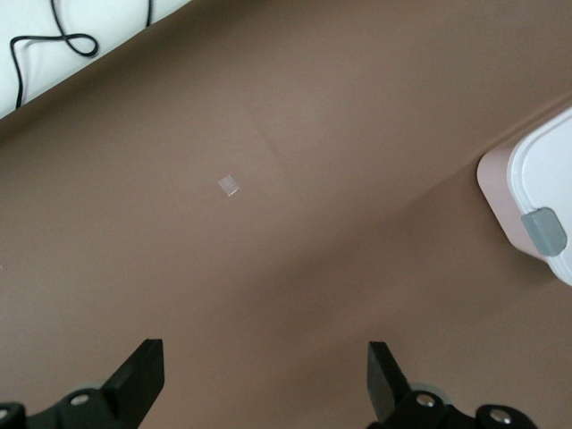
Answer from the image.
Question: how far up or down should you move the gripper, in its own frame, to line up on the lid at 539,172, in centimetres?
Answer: It's 9.7cm up.

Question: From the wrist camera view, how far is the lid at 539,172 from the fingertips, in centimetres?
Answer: I'd put it at 44.5cm.

